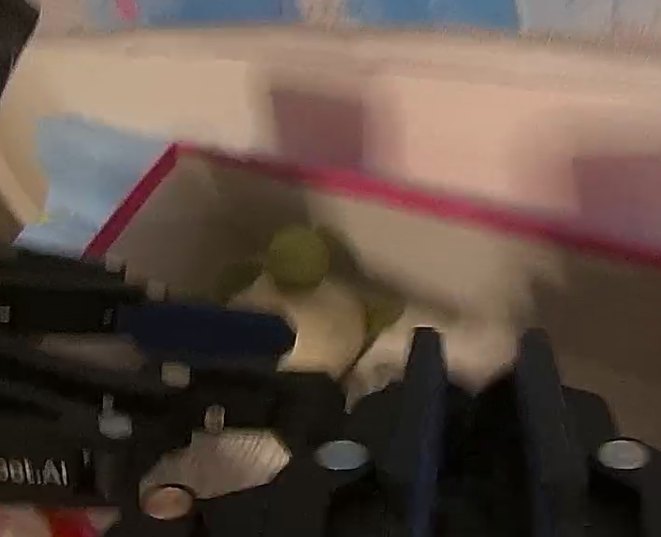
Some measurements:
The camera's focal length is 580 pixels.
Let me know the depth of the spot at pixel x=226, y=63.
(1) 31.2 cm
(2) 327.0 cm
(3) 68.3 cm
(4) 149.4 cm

1

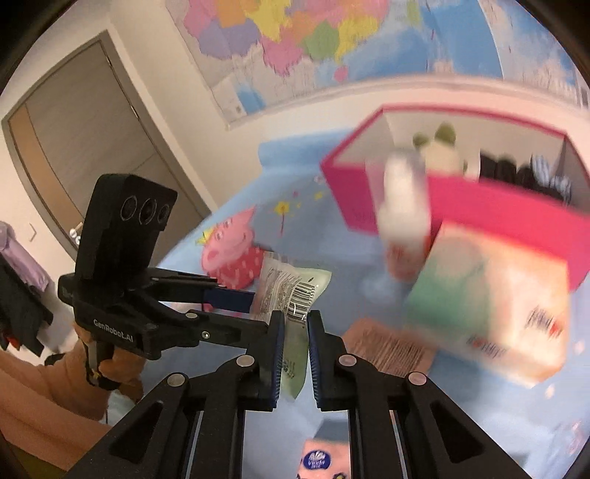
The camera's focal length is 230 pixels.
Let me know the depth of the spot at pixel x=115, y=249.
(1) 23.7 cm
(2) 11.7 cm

2

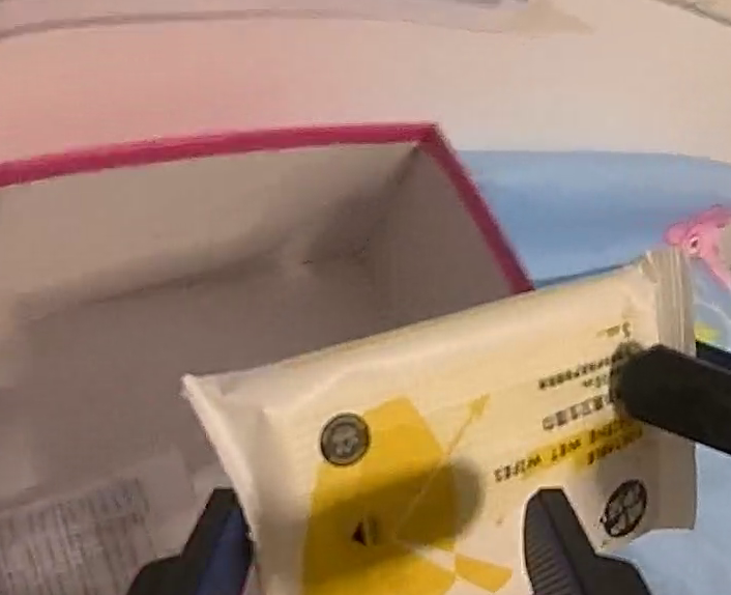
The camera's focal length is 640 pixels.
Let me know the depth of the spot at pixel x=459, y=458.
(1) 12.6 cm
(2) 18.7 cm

1

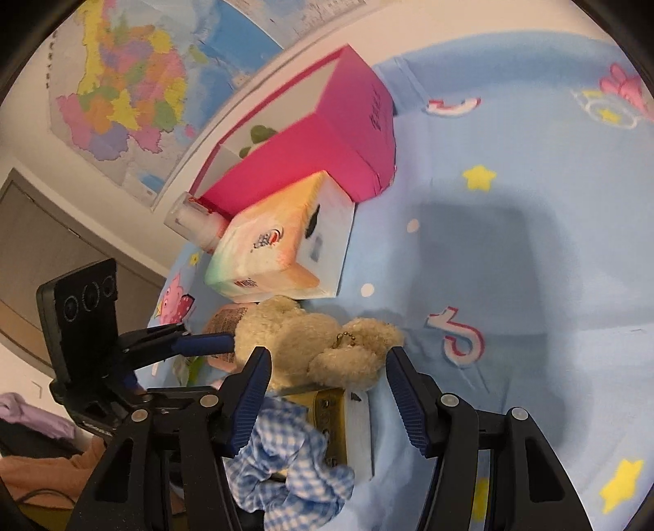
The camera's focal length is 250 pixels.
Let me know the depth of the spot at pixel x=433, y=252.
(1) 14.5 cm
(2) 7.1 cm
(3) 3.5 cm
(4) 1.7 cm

1

